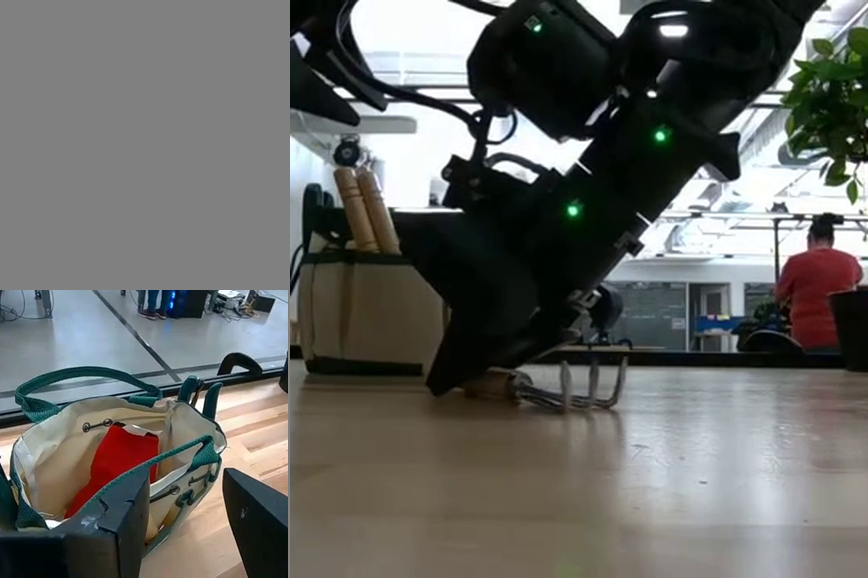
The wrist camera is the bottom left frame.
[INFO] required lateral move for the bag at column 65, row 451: Left.
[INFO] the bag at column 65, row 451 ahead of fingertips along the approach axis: 13.5 cm.
